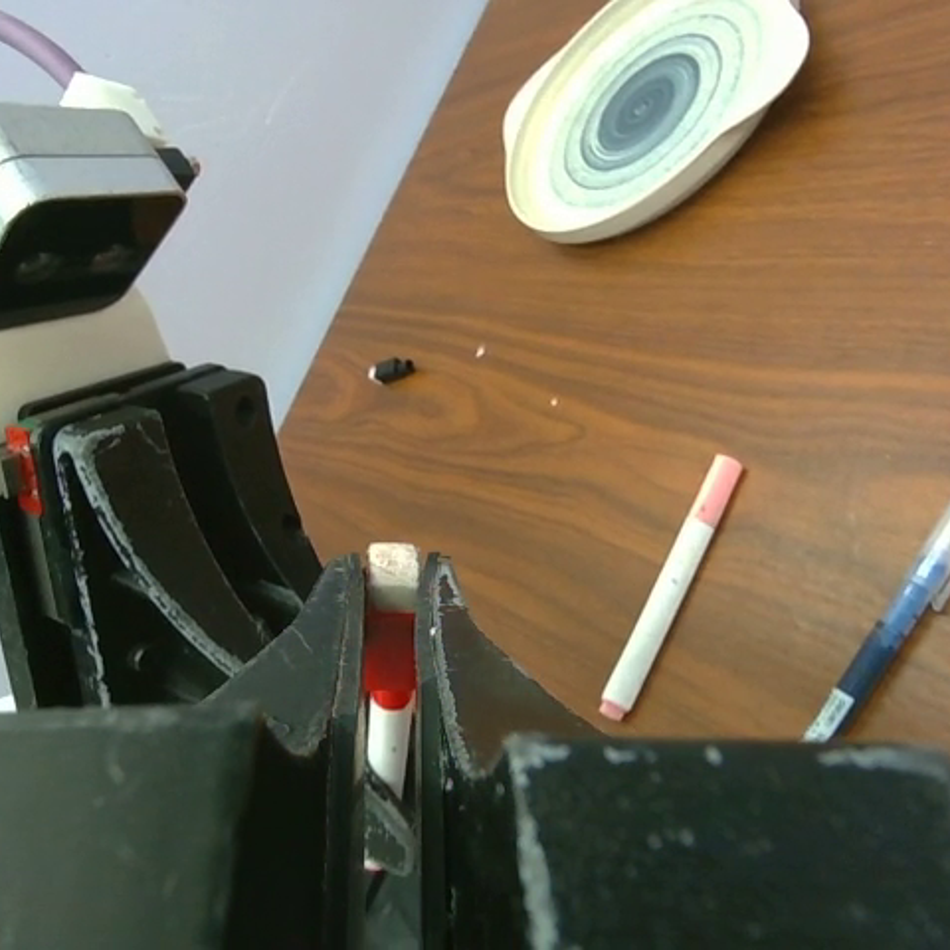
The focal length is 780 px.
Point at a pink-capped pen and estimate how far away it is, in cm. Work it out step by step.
Pixel: (691, 543)
Edges: (609, 717), (731, 460)
Apparent size = sqrt((731 - 609)^2 + (717 - 460)^2) = 284 px
Actual size: about 12.2 cm
Distance = focal length * actual size / apparent size = 780 * 12.2 / 284 = 33.5 cm
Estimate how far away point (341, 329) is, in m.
0.674
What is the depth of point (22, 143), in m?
0.140
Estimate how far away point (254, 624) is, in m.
0.180
